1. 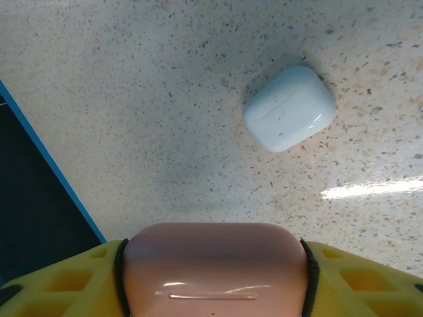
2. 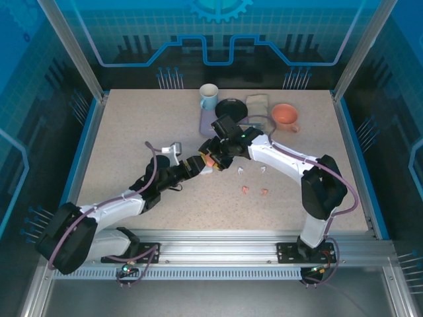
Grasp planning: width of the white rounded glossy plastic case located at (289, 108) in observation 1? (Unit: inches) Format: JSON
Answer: {"result_in": 2.2}
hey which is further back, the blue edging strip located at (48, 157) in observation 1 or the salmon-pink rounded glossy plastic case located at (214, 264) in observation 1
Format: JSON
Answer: {"result": "blue edging strip"}
